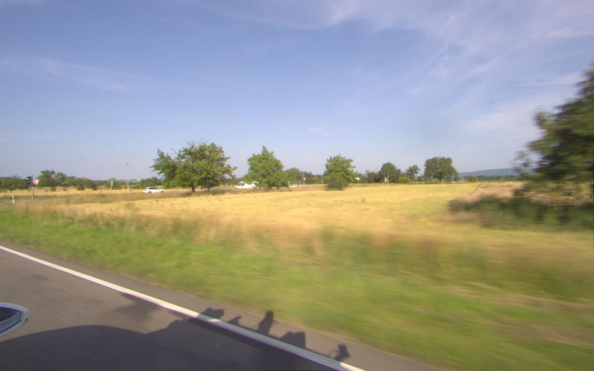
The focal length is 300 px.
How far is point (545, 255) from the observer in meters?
4.19

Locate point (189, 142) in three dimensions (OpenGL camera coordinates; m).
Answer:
(-14.24, 6.22, -40.11)

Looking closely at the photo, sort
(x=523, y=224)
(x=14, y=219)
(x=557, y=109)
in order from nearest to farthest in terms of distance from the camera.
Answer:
(x=523, y=224) → (x=557, y=109) → (x=14, y=219)

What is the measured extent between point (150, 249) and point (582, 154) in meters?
12.4

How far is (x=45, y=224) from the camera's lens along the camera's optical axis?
12.0 m

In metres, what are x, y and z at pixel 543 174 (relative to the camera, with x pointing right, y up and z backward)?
(7.47, 0.48, -9.23)

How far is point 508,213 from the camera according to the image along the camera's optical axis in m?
10.3

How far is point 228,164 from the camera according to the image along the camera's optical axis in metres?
43.2

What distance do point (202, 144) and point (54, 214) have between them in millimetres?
30769

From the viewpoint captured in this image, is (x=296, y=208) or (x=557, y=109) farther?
(x=296, y=208)

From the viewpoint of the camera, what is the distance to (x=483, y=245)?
5.04 m

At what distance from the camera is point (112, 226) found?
1085 centimetres

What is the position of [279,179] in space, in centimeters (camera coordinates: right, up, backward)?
(-306, 192, -5206)

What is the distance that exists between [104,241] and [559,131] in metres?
12.8

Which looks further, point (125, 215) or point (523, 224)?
point (125, 215)

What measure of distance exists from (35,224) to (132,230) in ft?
18.5

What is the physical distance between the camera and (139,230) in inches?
398

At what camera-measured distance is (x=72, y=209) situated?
13.9 m

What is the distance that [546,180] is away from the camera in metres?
9.42

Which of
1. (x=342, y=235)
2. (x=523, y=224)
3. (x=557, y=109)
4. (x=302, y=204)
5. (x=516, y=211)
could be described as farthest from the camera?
(x=302, y=204)

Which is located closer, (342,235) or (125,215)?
(342,235)

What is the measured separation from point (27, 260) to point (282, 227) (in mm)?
5514

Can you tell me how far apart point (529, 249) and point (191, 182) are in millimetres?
38716
